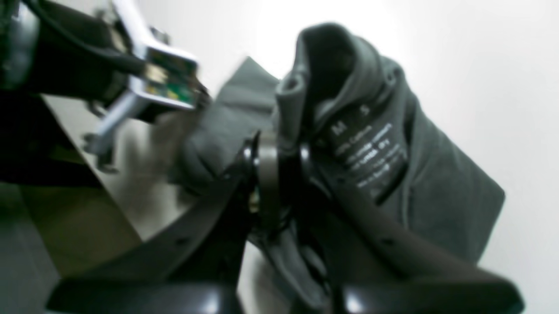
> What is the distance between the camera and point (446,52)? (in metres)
About 0.226 m
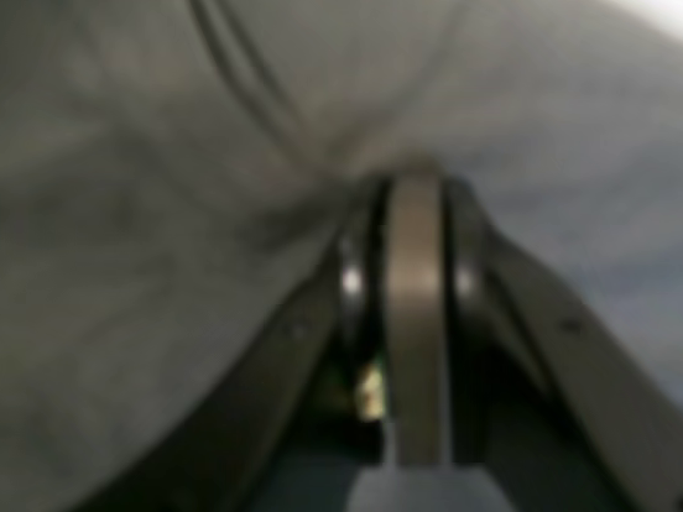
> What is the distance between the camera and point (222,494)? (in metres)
About 0.060 m
